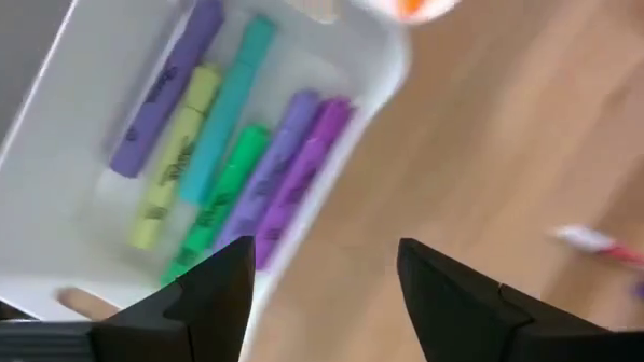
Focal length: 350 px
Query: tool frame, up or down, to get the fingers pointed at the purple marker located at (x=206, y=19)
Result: Up
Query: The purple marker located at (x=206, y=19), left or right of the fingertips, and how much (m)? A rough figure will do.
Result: Left: 0.06 m
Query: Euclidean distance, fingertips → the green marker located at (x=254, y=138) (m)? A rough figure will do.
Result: 0.12 m
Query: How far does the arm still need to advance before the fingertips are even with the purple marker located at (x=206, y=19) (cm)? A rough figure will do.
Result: 12 cm
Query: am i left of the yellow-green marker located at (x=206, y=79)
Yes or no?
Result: No
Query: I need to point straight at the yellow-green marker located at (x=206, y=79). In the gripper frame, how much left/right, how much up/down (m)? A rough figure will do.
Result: Left: 0.06 m, up: 0.05 m
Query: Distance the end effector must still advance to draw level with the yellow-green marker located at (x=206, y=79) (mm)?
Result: 115 mm
